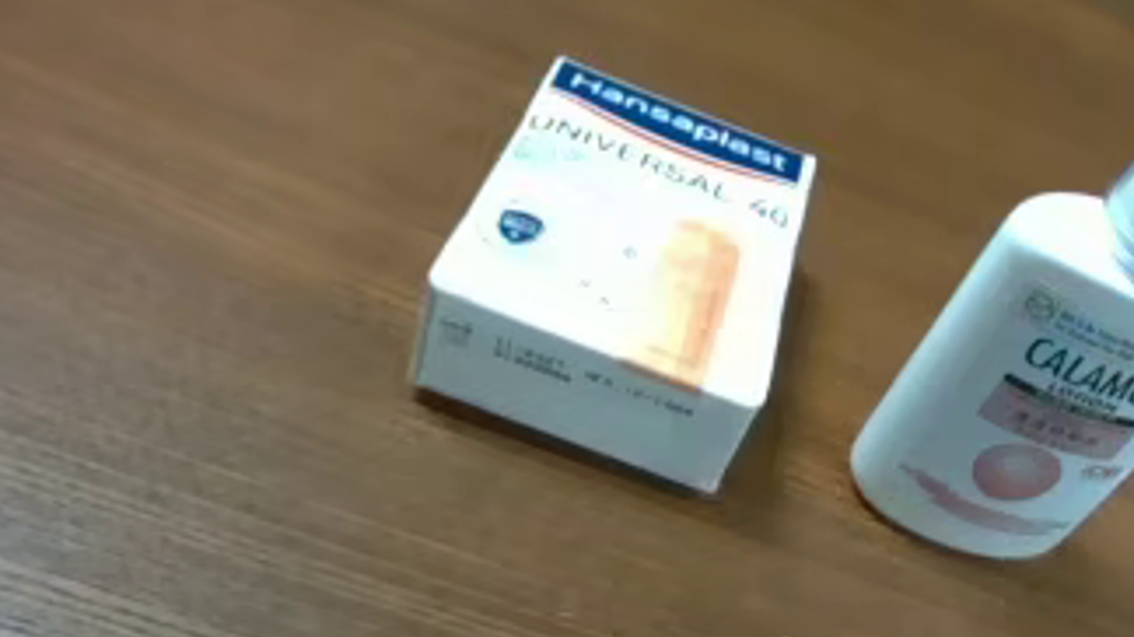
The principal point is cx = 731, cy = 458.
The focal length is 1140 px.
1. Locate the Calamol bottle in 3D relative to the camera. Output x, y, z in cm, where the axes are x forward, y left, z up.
[24.4, -7.5, 2.3]
